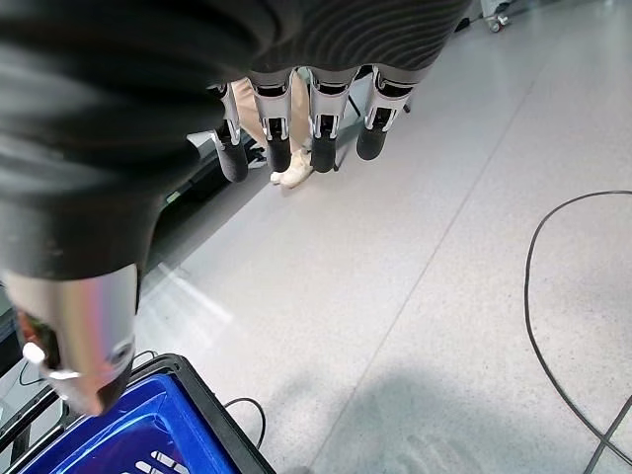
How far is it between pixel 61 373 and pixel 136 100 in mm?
59

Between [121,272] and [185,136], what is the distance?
2.9cm

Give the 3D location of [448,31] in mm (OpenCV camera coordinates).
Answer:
(37, -55, 78)

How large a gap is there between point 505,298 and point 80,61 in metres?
0.744

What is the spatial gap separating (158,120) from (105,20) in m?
0.014

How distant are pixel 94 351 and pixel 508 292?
73.6 centimetres

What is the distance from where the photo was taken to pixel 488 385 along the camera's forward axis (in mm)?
541

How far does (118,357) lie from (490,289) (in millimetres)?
730

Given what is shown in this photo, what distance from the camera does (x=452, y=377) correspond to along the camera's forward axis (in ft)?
1.875

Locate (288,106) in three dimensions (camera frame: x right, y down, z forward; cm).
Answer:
(-0.6, -6.4, 13.8)

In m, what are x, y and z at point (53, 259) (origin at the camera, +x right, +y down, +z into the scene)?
(-0.042, 0.001, 0.053)

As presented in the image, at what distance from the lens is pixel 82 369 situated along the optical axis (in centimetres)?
6.8

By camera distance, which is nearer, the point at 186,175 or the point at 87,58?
the point at 87,58

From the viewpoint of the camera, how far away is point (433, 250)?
0.784 meters

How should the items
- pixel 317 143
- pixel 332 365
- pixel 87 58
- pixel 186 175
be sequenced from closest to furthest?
pixel 87 58, pixel 186 175, pixel 317 143, pixel 332 365

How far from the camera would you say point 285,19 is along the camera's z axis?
0.206 feet

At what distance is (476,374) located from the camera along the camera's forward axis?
0.560 m

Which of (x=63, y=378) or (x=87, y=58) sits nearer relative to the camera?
(x=87, y=58)

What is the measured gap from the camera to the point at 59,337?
0.200 ft

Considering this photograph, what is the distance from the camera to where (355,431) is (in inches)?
23.00

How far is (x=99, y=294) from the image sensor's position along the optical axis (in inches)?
2.40

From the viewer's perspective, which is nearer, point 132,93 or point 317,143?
point 132,93

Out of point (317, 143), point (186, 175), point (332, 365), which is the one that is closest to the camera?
point (186, 175)
